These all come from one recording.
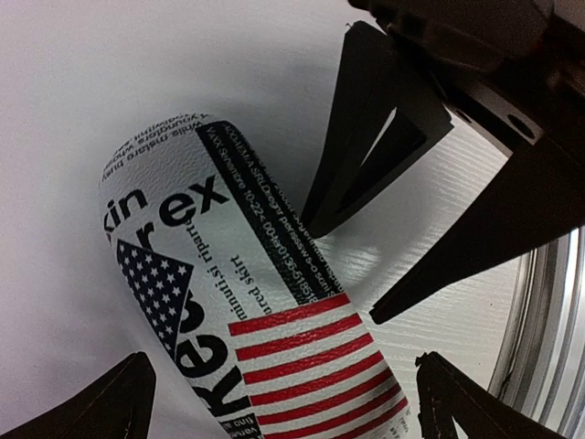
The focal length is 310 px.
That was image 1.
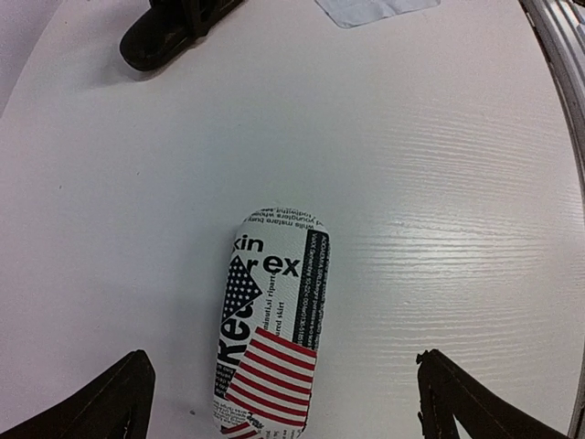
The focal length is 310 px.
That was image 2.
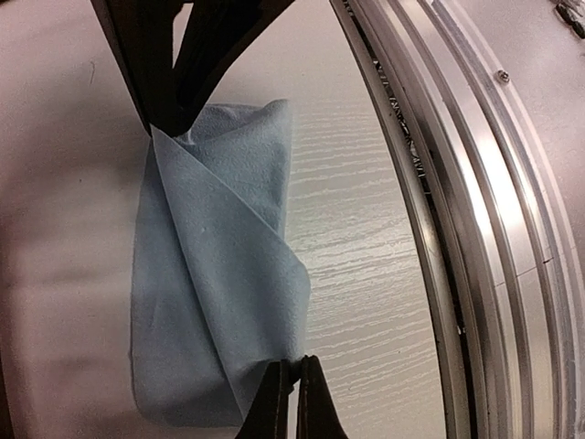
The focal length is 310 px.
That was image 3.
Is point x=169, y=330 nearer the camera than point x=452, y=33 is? yes
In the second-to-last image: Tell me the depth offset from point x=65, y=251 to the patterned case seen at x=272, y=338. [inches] -2.9 inches, approximately.
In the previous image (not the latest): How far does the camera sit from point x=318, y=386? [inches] Looks like 7.7 inches.
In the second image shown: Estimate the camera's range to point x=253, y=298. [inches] It's roughly 6.9 inches from the lens.
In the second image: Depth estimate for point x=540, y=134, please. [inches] Depth: 8.5 inches.
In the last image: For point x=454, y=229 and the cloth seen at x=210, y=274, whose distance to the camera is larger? The farther one is point x=454, y=229.
